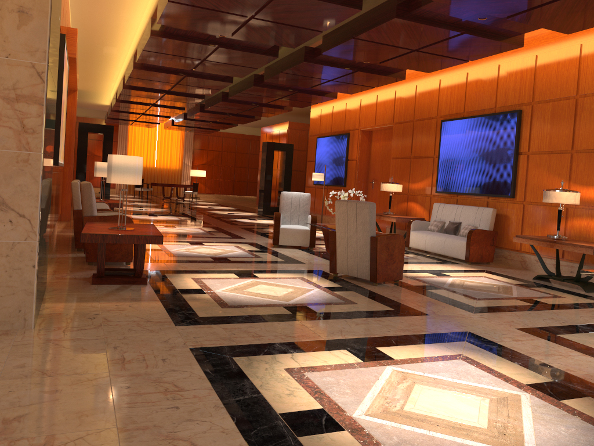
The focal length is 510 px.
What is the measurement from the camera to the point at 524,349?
12.5ft

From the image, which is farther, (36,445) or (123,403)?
(123,403)

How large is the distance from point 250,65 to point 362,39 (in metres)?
2.85

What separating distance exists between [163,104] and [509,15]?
468 inches

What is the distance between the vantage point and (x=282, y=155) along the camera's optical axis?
18089mm

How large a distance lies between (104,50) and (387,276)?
1049 centimetres

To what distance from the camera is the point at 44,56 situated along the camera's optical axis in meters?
3.43

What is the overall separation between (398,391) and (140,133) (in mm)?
26028

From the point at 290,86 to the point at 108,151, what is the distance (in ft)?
21.8

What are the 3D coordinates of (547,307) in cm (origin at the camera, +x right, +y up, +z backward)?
(264, -110, -540)

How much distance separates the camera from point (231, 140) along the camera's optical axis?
28837 mm

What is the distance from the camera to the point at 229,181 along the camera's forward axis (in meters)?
28.9

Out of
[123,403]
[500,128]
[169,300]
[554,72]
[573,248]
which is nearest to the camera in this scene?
[123,403]

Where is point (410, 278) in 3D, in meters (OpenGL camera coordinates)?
(1.46, -0.98, -6.63)

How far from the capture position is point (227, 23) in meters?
7.19

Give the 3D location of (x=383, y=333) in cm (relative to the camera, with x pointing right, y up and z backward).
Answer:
(67, -102, -398)

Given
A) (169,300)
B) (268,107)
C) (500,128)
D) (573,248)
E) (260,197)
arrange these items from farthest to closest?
(260,197), (268,107), (500,128), (573,248), (169,300)

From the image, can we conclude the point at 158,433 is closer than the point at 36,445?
No

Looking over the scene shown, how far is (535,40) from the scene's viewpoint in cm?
829

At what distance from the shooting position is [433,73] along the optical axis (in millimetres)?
10702

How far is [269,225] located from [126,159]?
8.61 metres

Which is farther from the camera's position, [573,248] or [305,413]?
[573,248]

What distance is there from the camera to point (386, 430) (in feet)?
7.78
